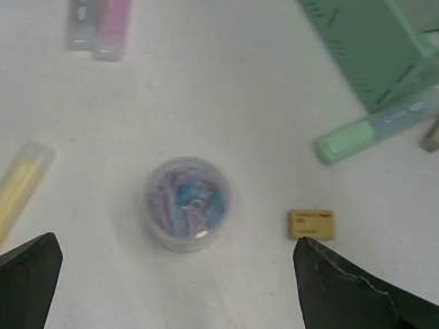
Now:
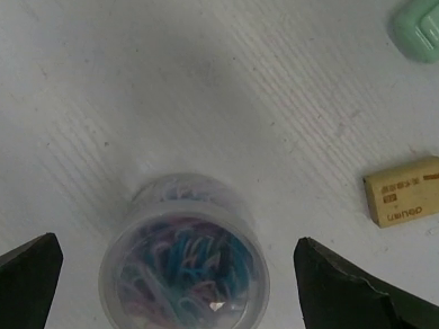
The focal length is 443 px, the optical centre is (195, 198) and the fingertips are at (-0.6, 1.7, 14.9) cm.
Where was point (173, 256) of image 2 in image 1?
[185, 187]
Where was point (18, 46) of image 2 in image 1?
[136, 98]
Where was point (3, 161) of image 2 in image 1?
[103, 144]
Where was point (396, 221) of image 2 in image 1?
[302, 234]
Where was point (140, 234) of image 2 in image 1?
[170, 174]
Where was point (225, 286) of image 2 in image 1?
[207, 212]
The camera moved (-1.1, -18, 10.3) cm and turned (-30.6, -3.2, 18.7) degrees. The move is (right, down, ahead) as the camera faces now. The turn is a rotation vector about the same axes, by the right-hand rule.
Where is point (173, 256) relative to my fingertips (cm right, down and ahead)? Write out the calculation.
In image 1: (185, 187)
Lens distortion: small
With the camera's turn undone = (185, 187) rotated by (30.6, 3.2, -18.7) degrees = (163, -74)
Disparity in y = -74 - 256 = -330 px
Pixels from centre = -74 - 198 = -272 px
Depth = (focal length · move down - pixels from centre · move ahead) / disparity = (443 · (-18) - (-272) · 10.3) / (-330) = (-7974 - (-2801.6)) / (-330) = -5172.4 / (-330) = 15.7 cm
Right of the camera = (x - centre x) · depth / focal length = (173 - 195) · 15.7 / 443 = -0.8 cm
Down from the camera = (y - centre y) · depth / focal length = (256 - 198) · 15.7 / 443 = 2.1 cm
Offset = (right, down, depth) - fingertips = (-0.8, 2.1, 15.7) - (-0.6, 1.7, 14.9) = (-0.2, 0.4, 0.8) cm
Would closing now pinch that exact spot? yes
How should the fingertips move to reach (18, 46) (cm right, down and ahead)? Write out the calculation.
In image 1: (136, 98)
Lens distortion: small
With the camera's turn undone = (136, 98) rotated by (30.6, 3.2, -18.7) degrees = (62, -179)
Disparity in y = -179 - 46 = -225 px
Pixels from centre = -179 - 198 = -377 px
Depth = (focal length · move down - pixels from centre · move ahead) / disparity = (443 · (-18) - (-377) · 10.3) / (-225) = (-7974 - (-3883.1)) / (-225) = -4090.9 / (-225) = 18.2 cm
Right of the camera = (x - centre x) · depth / focal length = (18 - 195) · 18.2 / 443 = -7.3 cm
Down from the camera = (y - centre y) · depth / focal length = (46 - 198) · 18.2 / 443 = -6.2 cm
Offset = (right, down, depth) - fingertips = (-7.3, -6.2, 18.2) - (-0.6, 1.7, 14.9) = (-6.7, -7.9, 3.3) cm
Would closing now pinch that exact spot? no
